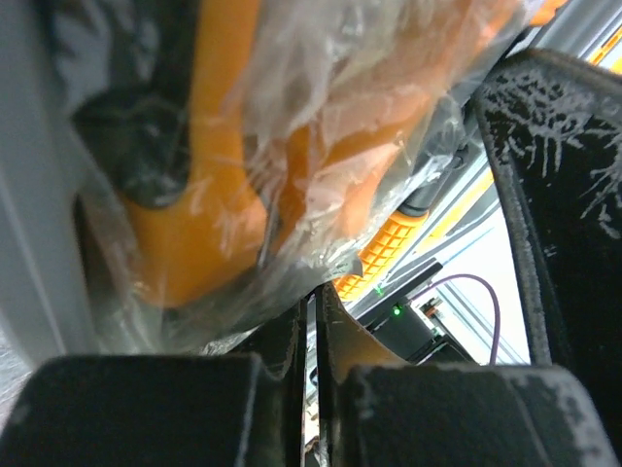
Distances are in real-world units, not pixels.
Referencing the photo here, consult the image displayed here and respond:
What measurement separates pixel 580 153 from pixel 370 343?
0.174ft

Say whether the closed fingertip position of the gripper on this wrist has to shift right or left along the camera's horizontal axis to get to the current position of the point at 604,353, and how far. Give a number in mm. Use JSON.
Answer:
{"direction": "right", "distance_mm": 55}

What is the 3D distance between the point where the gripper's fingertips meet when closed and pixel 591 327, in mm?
96

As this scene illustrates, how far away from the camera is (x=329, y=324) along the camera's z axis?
9.5 cm

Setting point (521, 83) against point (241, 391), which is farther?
point (521, 83)

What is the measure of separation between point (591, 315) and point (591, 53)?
64 mm

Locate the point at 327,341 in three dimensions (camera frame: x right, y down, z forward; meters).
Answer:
(0.002, 0.023, 0.084)

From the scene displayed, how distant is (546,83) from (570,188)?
0.018 meters

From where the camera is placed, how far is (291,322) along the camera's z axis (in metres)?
0.096

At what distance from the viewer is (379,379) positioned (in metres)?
0.033

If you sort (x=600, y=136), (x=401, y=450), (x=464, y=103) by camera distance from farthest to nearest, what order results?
(x=464, y=103), (x=600, y=136), (x=401, y=450)

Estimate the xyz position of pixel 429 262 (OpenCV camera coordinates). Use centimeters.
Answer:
(13.9, 3.4, 47.0)

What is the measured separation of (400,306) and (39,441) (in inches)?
18.34

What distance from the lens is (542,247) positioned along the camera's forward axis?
7.0cm

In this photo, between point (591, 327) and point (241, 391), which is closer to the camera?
point (241, 391)

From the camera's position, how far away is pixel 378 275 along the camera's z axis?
0.459 ft

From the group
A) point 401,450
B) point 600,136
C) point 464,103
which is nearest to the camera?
point 401,450

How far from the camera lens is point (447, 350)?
17.55 inches

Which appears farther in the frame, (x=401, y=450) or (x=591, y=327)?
(x=591, y=327)

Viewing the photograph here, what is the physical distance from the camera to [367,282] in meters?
0.142

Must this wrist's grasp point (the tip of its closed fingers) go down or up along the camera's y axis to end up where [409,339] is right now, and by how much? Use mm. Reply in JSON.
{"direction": "down", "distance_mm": 105}

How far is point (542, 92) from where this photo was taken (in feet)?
0.208

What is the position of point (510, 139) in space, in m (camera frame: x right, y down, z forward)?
(0.035, -0.017, 0.068)

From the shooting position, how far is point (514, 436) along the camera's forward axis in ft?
0.098

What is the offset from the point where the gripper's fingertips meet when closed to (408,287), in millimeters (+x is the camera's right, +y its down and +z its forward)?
(118, 47, 334)

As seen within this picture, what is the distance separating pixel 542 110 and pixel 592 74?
1.1 centimetres
